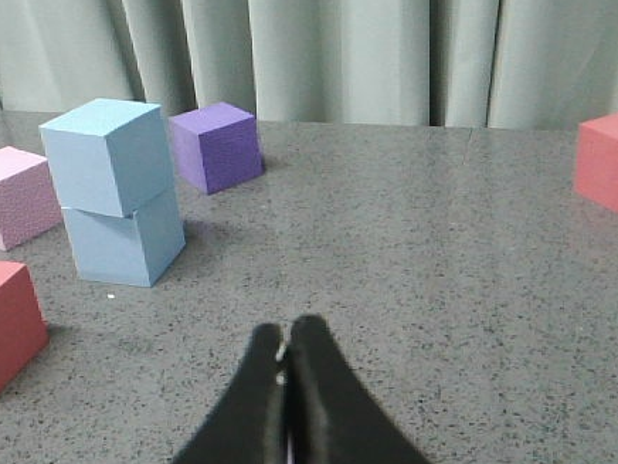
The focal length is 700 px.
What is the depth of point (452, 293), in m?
0.464
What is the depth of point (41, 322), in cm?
45.1
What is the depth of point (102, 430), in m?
0.383
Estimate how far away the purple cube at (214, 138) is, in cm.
65.8
